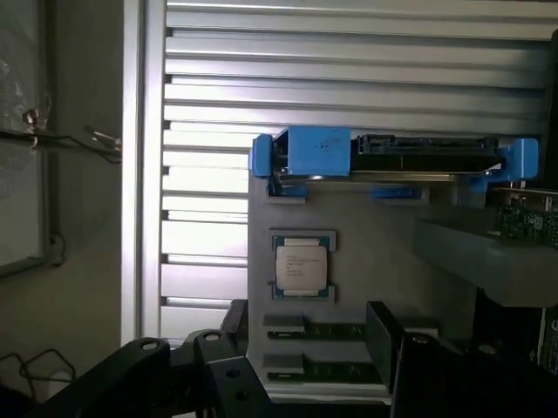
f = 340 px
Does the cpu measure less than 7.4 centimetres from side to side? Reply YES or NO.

YES

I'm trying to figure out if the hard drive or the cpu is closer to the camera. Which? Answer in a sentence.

That would be the hard drive.

